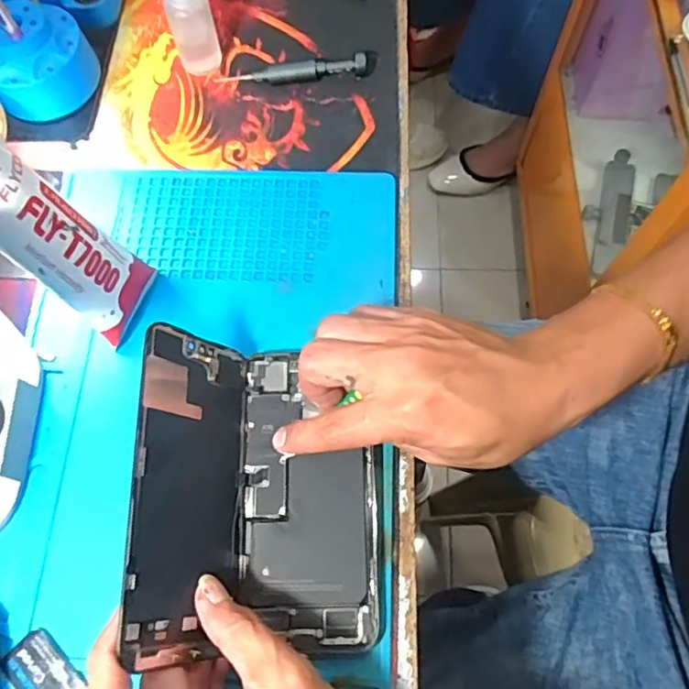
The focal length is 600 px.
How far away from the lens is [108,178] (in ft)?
1.377

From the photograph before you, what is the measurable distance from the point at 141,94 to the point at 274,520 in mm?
329

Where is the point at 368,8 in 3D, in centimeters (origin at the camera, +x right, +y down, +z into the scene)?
(1.9, -26.3, 46.8)

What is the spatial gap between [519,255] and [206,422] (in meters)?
0.992

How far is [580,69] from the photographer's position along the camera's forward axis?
89.3 centimetres

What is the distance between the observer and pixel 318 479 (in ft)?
1.084

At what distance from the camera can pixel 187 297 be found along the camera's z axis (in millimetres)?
384

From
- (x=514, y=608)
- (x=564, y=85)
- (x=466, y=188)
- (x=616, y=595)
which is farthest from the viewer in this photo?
(x=466, y=188)

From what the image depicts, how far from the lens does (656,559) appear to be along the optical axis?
44.0 centimetres

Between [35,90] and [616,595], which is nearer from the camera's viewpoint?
[35,90]

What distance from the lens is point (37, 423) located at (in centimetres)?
35.4

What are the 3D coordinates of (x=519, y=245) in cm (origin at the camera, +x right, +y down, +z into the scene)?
(35.1, -19.9, 119.6)

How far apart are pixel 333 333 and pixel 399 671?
177mm

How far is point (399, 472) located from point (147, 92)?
0.334 meters

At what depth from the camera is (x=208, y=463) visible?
1.032 feet

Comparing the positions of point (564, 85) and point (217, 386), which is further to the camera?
point (564, 85)

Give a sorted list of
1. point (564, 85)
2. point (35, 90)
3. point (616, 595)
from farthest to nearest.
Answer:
point (564, 85)
point (616, 595)
point (35, 90)

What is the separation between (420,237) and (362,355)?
0.958m

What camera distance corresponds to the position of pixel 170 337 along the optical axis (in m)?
0.307

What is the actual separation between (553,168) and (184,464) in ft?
3.417

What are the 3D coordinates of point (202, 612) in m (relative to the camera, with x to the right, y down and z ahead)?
(-0.066, 0.124, 0.275)

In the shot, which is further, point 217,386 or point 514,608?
point 514,608

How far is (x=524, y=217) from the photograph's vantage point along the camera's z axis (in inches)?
47.67
